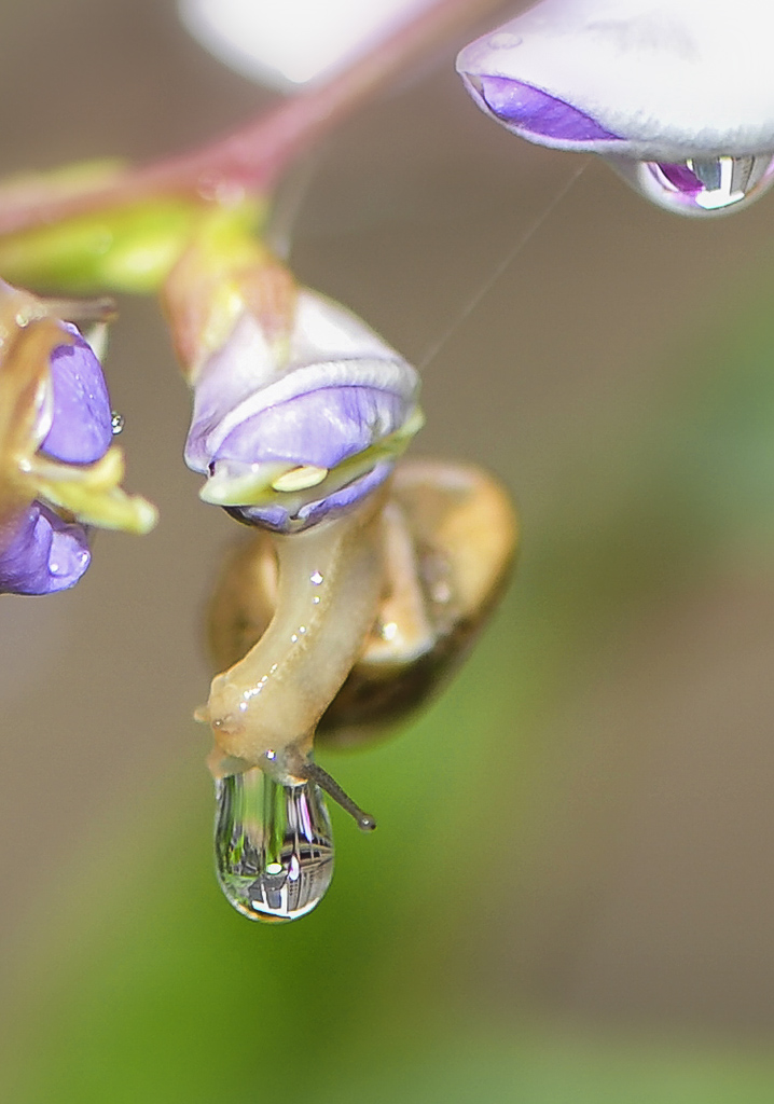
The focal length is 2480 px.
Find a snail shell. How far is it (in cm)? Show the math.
Location: (414, 596)
Opposite edges: (218, 667), (513, 514)
Apparent size = √((513 - 218)² + (667 - 514)²) = 332 px
True size ≈ 1.1 cm
Distance from the camera = focal length × true size / apparent size = 2480 × 1.1 / 332 = 8.2 cm
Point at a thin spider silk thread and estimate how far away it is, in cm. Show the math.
Location: (497, 273)
Opposite edges: (417, 370), (588, 160)
Apparent size = √((588 - 417)² + (370 - 160)²) = 271 px
True size ≈ 1.0 cm
Distance from the camera = focal length × true size / apparent size = 2480 × 1.0 / 271 = 9.2 cm
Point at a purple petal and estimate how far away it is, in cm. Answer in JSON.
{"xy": [317, 426], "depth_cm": 7.0}
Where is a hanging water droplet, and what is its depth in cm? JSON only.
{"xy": [272, 845], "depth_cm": 7.5}
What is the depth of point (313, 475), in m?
0.070
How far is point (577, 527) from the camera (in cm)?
12.3
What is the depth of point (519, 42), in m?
0.070
